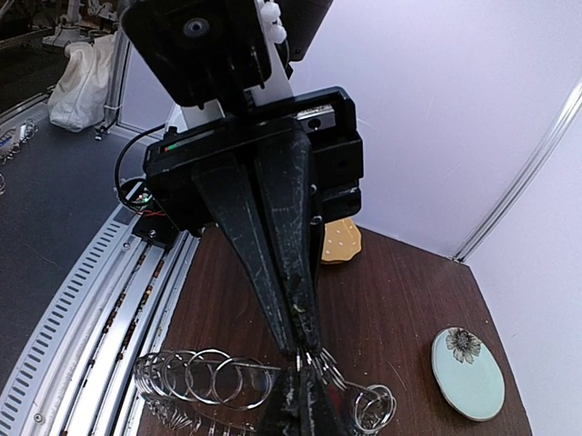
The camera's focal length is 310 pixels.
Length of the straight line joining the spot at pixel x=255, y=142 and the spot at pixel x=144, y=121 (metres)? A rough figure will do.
approx 0.64 m
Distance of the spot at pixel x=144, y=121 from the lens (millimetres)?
The spot at pixel x=144, y=121 sits about 632 mm away.
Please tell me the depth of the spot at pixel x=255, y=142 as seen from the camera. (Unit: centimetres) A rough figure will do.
About 12 cm.
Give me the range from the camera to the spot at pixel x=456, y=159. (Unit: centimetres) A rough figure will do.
Estimated at 67 cm.
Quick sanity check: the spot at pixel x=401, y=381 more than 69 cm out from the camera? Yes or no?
no
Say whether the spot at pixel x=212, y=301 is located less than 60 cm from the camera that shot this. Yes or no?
yes
